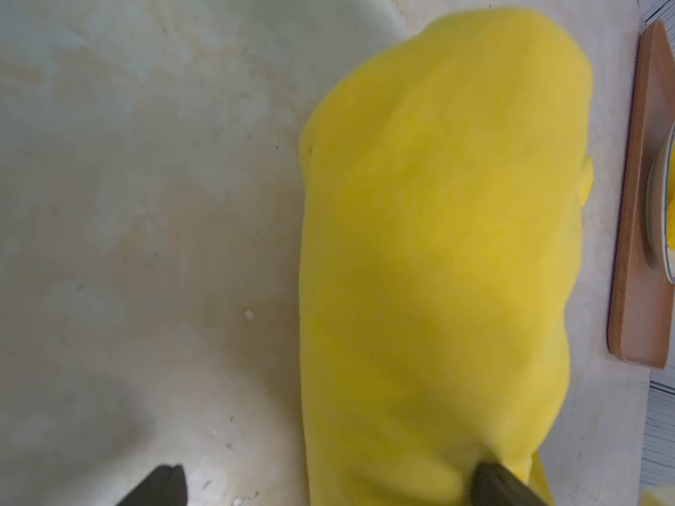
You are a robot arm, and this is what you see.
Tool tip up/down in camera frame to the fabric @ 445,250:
Up.
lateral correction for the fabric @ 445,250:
Right by 3.0cm.
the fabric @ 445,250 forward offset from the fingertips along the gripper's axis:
0.9cm.
